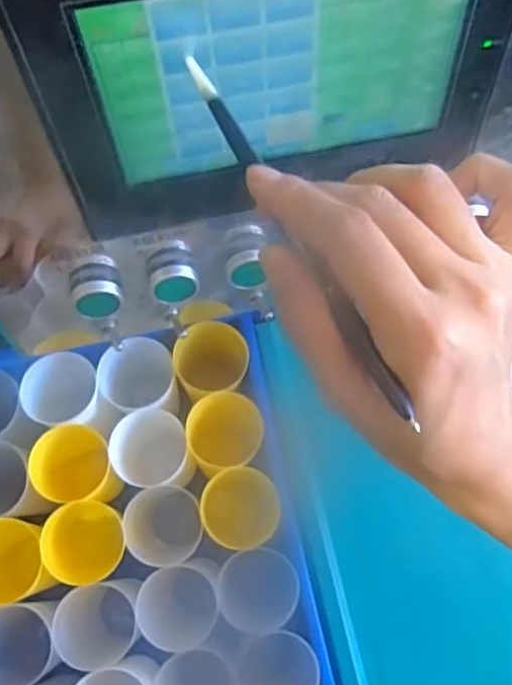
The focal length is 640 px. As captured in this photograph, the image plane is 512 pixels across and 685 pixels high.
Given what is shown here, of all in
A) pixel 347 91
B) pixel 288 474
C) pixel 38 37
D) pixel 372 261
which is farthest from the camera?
pixel 288 474

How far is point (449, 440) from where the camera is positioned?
8.60 inches

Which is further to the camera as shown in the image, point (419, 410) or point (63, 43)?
point (63, 43)

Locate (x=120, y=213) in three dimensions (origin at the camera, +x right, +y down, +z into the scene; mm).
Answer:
(-66, -63, 317)

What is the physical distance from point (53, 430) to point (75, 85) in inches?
13.23

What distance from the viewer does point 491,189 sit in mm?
228

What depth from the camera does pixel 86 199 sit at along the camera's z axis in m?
0.306

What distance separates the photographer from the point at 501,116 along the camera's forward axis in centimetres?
32.5

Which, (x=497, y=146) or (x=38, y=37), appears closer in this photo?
(x=38, y=37)

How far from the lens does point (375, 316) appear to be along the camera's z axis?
8.05 inches

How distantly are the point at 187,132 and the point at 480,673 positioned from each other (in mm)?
529

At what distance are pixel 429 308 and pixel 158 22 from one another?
15.0 cm

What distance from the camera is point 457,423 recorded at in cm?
21.6

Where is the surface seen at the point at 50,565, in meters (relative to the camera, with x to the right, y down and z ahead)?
(-0.161, 0.175, 0.501)

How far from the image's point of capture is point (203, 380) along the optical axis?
2.011 feet

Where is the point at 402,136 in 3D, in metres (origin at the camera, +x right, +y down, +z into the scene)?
(0.073, -0.102, 0.317)

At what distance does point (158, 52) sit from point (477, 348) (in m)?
0.167

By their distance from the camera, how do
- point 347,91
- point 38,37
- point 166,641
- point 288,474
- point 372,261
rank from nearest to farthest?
point 372,261, point 38,37, point 347,91, point 166,641, point 288,474

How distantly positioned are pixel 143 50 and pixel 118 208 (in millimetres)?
82

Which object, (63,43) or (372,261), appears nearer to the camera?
(372,261)

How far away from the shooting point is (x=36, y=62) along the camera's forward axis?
247 millimetres

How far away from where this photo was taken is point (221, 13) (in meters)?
0.246

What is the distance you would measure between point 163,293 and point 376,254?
194 mm
